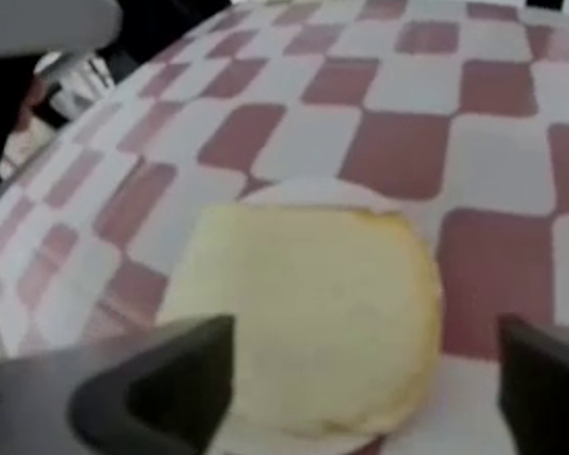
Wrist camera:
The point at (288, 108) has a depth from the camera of 26.6 centimeters.
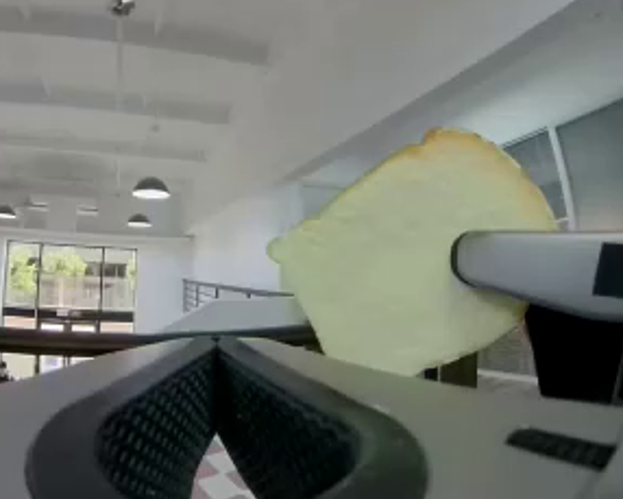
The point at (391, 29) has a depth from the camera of 197.1 centimeters.
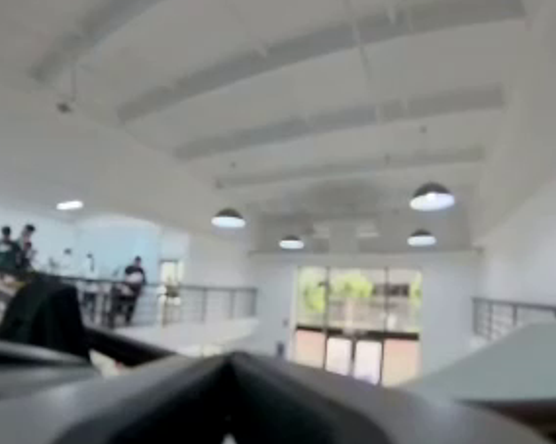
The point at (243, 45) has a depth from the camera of 291.7 centimeters.
